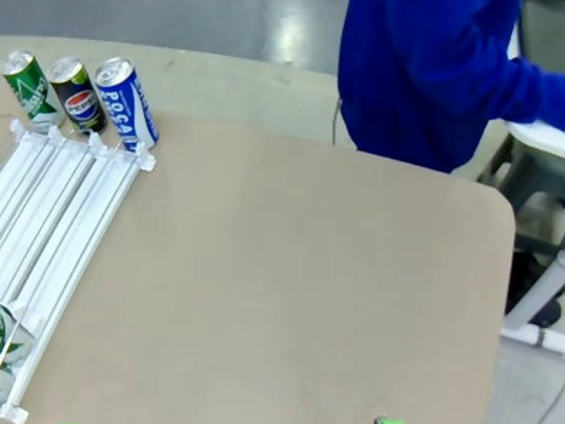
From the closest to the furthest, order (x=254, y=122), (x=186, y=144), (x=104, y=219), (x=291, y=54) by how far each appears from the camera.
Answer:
1. (x=104, y=219)
2. (x=186, y=144)
3. (x=254, y=122)
4. (x=291, y=54)

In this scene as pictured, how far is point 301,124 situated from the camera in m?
1.875

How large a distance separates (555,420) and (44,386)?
1.307m

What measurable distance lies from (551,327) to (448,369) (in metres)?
1.062

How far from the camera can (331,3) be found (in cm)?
227.7

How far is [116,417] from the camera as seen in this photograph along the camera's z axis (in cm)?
50.0

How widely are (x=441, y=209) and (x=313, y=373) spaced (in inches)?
10.21

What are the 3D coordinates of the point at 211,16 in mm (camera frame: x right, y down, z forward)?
(-309, -903, 2258)

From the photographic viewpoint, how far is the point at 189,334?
549 mm

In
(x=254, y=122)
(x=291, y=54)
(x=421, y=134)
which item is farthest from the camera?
(x=291, y=54)

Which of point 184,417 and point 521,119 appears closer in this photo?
point 184,417

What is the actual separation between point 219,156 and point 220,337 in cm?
24.9

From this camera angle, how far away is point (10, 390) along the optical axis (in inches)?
19.85

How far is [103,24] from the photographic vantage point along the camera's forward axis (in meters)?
2.292

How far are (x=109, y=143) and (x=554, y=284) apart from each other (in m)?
0.975

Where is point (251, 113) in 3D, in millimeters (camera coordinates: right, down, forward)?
(-111, -370, 1918)

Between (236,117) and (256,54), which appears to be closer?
(236,117)

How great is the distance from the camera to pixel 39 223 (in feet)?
2.071

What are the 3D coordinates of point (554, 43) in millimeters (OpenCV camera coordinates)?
(473, -300, 787)

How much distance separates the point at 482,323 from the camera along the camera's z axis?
0.543 meters

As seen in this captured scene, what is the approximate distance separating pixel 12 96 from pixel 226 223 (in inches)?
18.45

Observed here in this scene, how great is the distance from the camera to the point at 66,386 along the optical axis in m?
0.520

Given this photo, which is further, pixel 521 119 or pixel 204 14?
pixel 204 14
